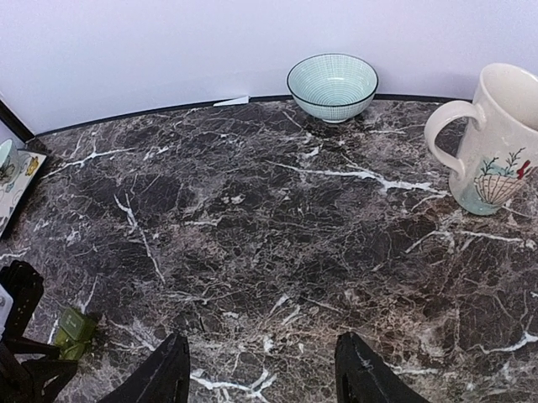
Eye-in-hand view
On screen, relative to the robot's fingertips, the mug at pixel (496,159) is higher.
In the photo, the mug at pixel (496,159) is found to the right of the gripper.
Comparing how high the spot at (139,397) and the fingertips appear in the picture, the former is lower.
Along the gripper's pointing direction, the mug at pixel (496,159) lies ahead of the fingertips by 0.120 m.
